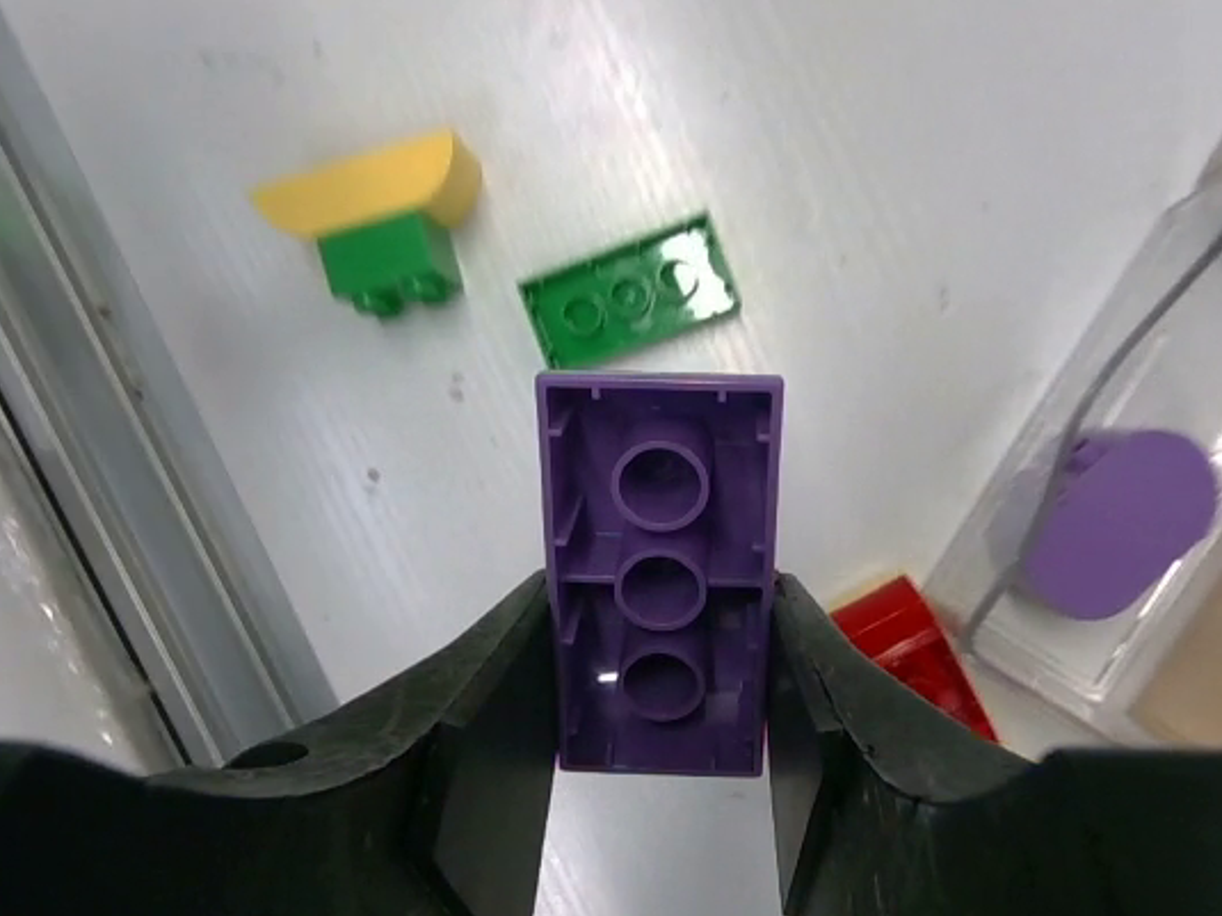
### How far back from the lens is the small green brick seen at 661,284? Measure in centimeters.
28.3 centimetres.

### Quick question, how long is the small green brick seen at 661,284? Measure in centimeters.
6.4 centimetres.

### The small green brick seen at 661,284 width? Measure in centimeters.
3.1 centimetres.

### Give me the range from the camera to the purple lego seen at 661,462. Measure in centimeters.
13.2 centimetres.

